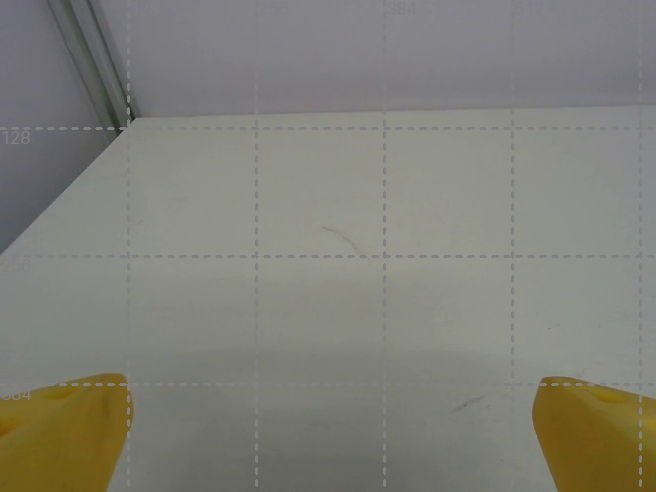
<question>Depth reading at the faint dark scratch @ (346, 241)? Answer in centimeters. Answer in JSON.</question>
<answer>{"value_cm": 26.1}</answer>
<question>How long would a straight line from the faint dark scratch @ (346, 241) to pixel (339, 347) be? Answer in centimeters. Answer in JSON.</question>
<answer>{"value_cm": 8.1}</answer>
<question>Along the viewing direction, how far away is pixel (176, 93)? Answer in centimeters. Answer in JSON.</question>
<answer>{"value_cm": 42.5}</answer>
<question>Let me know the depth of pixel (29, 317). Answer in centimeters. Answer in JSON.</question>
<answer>{"value_cm": 22.8}</answer>
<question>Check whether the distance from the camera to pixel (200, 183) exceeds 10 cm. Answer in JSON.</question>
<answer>{"value": true}</answer>
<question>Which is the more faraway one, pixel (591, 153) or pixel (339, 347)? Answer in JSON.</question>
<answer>{"value": "pixel (591, 153)"}</answer>
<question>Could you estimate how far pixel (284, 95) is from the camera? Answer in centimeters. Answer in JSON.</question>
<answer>{"value_cm": 42.8}</answer>
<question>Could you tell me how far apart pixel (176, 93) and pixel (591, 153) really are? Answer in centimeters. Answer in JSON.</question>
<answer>{"value_cm": 39.8}</answer>
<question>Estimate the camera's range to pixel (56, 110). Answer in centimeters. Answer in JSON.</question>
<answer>{"value_cm": 39.3}</answer>
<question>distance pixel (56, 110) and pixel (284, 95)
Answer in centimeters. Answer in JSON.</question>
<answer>{"value_cm": 22.6}</answer>
